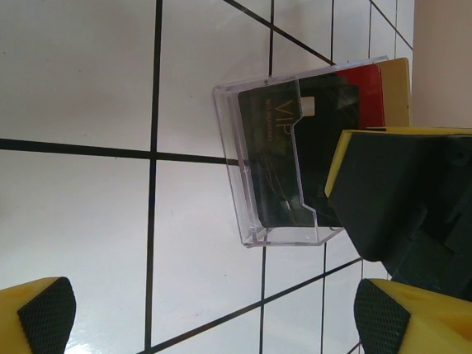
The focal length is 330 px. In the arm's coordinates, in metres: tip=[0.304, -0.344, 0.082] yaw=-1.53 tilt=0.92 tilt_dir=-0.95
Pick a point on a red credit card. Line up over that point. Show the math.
Red credit card: pixel (365, 77)
Where the gripper would land: (92, 251)
Gap right in the image ≈ 0.142 m
Gap up in the image ≈ 0.092 m
Image right, in the arm's axes = (cos(yaw), sin(yaw)) = (cos(-1.53), sin(-1.53)) = (0.041, -0.999)
Image up, in the arm's axes = (-sin(yaw), cos(yaw)) = (0.999, 0.041)
Move = gap right × image right + gap up × image up = 0.142 × (0.041, -0.999) + 0.092 × (0.999, 0.041) = (0.098, -0.138) m
Goal = tip + move = (0.304, -0.344) + (0.098, -0.138) = (0.402, -0.482) m
Length of the move = √(0.098² + (-0.138)²) = 0.169 m
Lined up before moving (within 0.02 m)? 0.169 ≥ 0.02, so no
